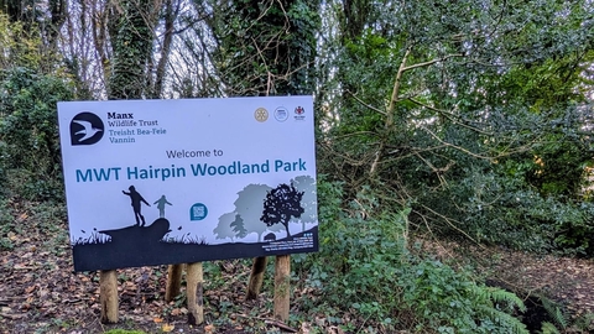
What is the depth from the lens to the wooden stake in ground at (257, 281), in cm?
291.8
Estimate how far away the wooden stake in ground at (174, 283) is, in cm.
274.8
